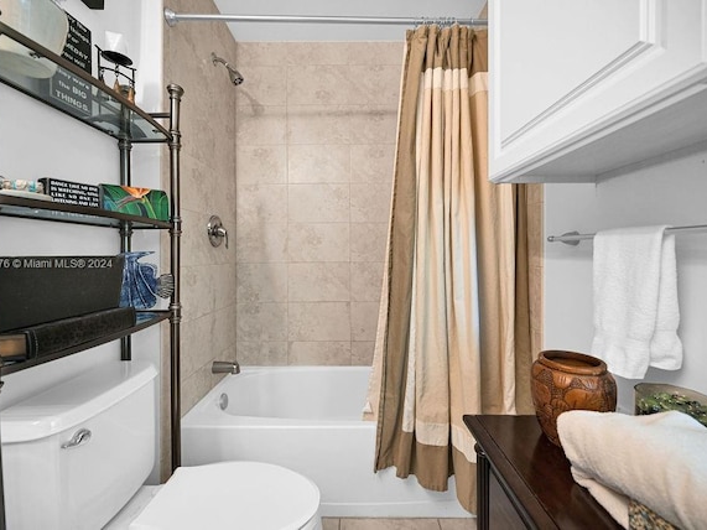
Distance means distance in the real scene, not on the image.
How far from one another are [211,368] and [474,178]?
1.52 metres

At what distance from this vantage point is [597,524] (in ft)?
1.77

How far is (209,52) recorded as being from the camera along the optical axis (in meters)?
1.82

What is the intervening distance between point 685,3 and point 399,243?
112 centimetres

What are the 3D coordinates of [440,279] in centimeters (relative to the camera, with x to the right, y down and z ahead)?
(34, 6, 147)

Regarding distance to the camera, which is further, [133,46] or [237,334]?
[237,334]

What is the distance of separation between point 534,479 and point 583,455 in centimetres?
11

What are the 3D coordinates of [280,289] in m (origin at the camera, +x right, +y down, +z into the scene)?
(-0.45, 0.15, 2.28)

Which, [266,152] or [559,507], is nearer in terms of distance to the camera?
[559,507]

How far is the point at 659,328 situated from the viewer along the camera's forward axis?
743 millimetres

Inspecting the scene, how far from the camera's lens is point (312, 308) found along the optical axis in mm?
2283

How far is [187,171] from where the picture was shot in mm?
1577

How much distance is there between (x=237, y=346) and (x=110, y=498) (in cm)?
135

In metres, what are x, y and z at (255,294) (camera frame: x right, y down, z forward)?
(-0.60, 0.18, 2.28)

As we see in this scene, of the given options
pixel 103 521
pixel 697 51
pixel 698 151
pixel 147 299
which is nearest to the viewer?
pixel 697 51

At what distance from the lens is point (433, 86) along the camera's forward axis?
147 cm

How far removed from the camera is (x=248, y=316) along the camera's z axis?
2281mm

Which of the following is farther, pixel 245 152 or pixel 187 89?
pixel 245 152

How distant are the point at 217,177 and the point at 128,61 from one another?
2.72 feet

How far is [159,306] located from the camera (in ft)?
4.71

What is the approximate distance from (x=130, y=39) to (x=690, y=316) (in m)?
1.87

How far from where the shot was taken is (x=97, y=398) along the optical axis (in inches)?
35.0

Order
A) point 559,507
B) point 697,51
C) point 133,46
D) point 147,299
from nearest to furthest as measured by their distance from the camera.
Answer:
point 697,51 → point 559,507 → point 147,299 → point 133,46
